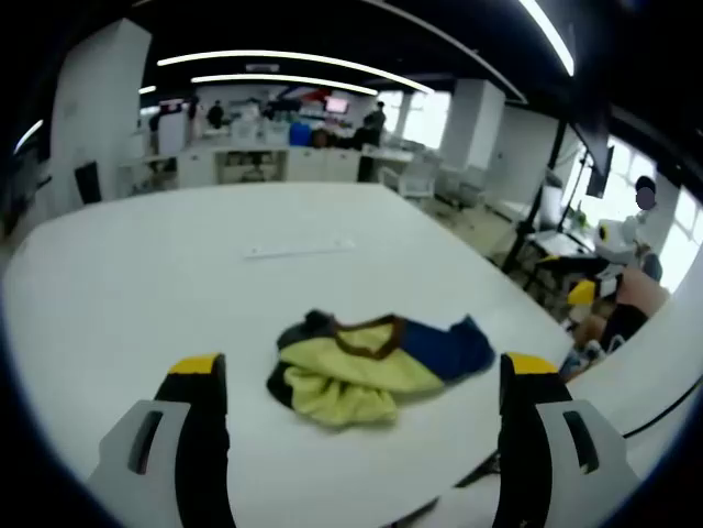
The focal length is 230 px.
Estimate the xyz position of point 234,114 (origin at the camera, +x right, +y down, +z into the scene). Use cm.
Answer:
(-388.5, -436.9, 540.2)

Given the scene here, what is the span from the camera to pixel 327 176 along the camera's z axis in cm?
238.8

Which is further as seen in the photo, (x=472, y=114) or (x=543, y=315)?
(x=472, y=114)

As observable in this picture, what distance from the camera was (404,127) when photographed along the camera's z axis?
6.331 m

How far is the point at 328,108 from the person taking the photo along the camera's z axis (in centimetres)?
436.4

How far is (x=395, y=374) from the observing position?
295 millimetres

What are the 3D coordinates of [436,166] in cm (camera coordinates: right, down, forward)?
(87.4, -105.2, 246.5)

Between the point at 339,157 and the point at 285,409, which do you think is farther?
the point at 339,157

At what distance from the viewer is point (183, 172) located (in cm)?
164.9

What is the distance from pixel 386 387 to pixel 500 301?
17.29 inches

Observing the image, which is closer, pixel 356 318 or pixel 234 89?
pixel 356 318

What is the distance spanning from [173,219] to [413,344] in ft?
2.627

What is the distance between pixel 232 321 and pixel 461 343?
39.7 centimetres

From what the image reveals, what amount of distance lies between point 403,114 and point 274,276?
24.555 ft

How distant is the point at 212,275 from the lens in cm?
43.2

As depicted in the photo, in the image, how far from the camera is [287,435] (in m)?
0.221

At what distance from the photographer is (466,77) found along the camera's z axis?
326.5cm
